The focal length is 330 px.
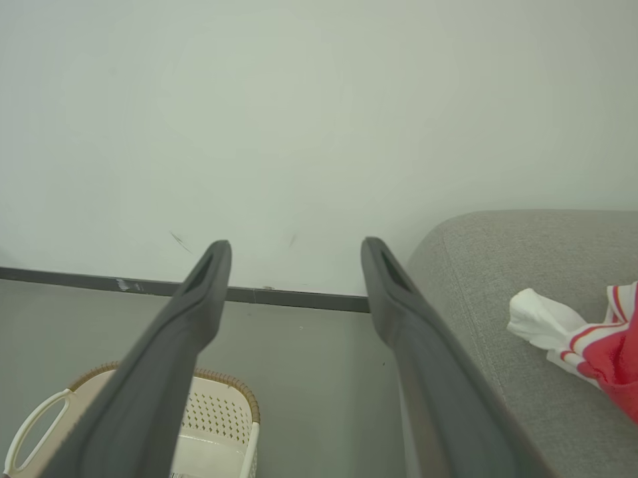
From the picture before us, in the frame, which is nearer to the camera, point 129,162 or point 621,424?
point 621,424

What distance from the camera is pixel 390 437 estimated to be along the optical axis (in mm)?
523

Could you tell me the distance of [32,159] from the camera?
1.926 feet

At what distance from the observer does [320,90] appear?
471 millimetres

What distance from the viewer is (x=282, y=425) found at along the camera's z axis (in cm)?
53.2

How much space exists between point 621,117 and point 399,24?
31.1 cm

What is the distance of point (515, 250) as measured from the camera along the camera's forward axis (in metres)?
0.35

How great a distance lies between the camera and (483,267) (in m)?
0.34

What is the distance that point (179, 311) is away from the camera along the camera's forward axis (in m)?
0.08

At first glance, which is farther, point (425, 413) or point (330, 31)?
point (330, 31)

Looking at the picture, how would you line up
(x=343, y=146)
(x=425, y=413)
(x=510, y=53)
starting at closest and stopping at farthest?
(x=425, y=413), (x=510, y=53), (x=343, y=146)

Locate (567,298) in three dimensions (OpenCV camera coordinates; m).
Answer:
(0.203, 0.049, 0.288)

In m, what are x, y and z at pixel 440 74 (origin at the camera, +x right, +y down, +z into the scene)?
(0.159, -0.215, 0.444)

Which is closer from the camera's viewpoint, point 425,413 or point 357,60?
point 425,413

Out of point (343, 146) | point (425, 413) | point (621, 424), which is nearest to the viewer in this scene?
point (425, 413)

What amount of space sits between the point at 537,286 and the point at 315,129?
349 mm

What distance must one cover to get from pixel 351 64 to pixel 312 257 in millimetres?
345

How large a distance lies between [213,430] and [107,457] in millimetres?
511

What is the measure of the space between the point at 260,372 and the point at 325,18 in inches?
22.81

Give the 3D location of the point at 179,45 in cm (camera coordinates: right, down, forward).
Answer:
(-20.2, -28.3, 45.1)

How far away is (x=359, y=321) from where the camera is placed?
709mm

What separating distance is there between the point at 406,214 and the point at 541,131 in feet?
0.69

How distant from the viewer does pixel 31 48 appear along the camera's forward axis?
46.8 cm
